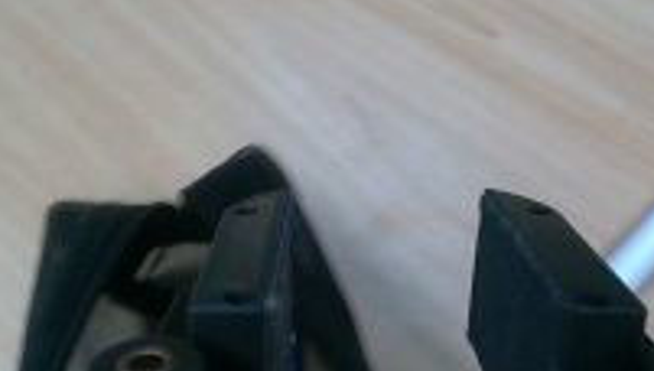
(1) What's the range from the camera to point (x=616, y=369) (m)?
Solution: Its depth is about 0.073 meters.
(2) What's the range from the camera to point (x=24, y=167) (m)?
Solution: Its depth is about 0.265 meters.
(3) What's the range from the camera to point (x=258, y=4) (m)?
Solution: Its depth is about 0.294 meters.
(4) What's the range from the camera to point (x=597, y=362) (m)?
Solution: Its depth is about 0.073 meters.
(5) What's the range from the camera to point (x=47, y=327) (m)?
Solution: Its depth is about 0.158 meters.
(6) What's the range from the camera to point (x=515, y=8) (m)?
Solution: Its depth is about 0.279 meters.
